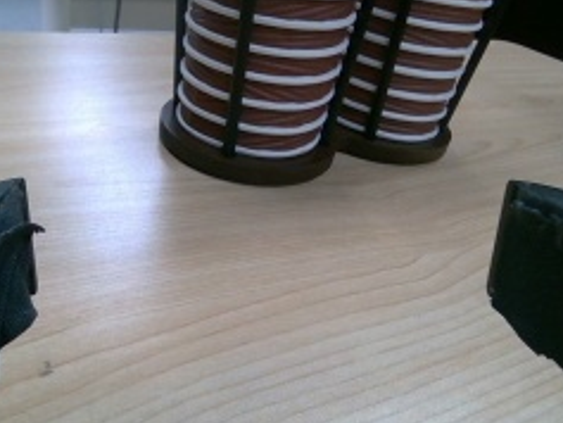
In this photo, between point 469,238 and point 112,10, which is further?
point 112,10

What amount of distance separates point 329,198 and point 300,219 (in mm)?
31

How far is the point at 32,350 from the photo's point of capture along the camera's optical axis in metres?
0.160

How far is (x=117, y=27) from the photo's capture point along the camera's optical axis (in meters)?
1.535

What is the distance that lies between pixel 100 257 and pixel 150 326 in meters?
0.042

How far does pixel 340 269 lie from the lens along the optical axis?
0.234 m

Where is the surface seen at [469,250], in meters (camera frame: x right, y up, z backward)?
(0.091, -0.019, -0.270)

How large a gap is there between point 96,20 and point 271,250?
150.4 cm

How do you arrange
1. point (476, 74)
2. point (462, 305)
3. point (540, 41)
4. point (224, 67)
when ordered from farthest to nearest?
point (540, 41)
point (476, 74)
point (224, 67)
point (462, 305)

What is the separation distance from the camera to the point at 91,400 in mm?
152

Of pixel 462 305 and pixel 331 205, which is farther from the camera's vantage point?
pixel 331 205

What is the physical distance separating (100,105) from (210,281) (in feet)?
0.575

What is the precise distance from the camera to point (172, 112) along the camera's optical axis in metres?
0.301

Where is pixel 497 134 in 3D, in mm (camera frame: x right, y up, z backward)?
(163, 60, -418)

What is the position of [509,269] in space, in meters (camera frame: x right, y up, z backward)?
(0.039, -0.010, -0.097)

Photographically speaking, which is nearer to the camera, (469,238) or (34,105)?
(469,238)

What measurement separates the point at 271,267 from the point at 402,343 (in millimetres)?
60

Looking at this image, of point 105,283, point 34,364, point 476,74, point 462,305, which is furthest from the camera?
point 476,74

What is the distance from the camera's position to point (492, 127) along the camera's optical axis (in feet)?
1.409

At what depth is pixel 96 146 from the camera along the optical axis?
0.278 metres

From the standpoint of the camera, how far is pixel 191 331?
0.184m

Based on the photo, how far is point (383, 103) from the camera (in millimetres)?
319

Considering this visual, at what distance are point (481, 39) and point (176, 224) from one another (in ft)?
0.749
